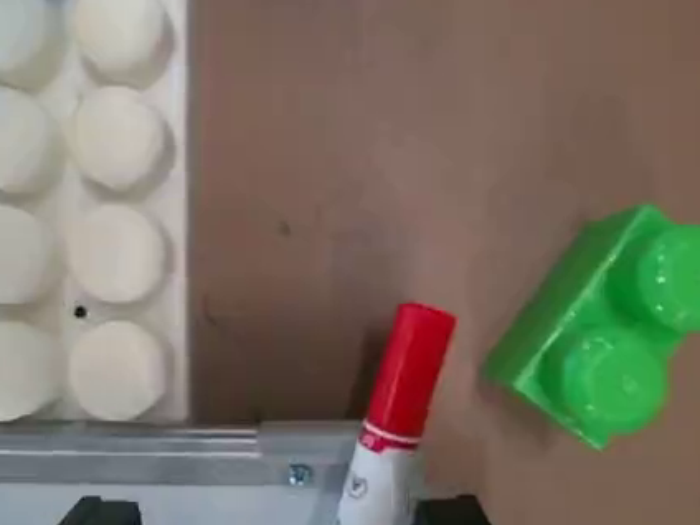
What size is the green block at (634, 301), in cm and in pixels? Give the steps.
Real span ≈ 5.9 cm
Edge pixels: (550, 415), (691, 225)
Apparent span = √((691 − 550)² + (415 − 225)²) = 237 px
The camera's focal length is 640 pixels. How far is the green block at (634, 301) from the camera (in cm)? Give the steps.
Distance = focal length × real span / apparent span = 640 × 5.9 / 237 = 15.9 cm
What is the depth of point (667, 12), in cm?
20.9
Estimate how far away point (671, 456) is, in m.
0.210
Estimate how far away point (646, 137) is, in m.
0.209
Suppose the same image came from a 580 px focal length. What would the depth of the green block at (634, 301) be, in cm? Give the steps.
Distance = focal length × real span / apparent span = 580 × 5.9 / 237 = 14.4 cm
